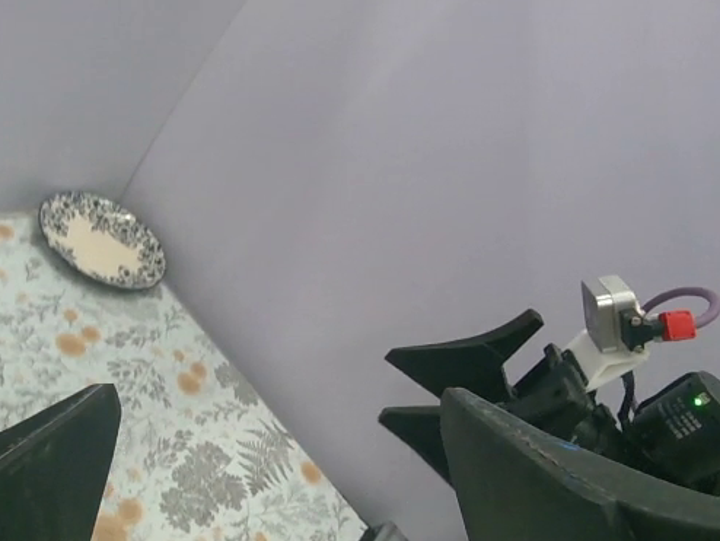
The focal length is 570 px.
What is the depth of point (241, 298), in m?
0.963
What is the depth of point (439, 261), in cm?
79.6
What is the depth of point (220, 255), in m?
0.967
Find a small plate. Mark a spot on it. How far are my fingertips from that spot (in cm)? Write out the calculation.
Where the fingertips would meet: at (277, 399), depth ~ 14.9 cm
Small plate: at (88, 229), depth ~ 93.0 cm
Forward = object depth - fingertip depth = 93.0 - 14.9 = 78.1 cm
Right of the fingertips ~ -31.6 cm
Down from the fingertips ~ -18.2 cm
Distance = sqrt(forward**2 + right**2 + down**2) = sqrt(78.1**2 + (-31.6)**2 + (-18.2)**2) = 86.2 cm
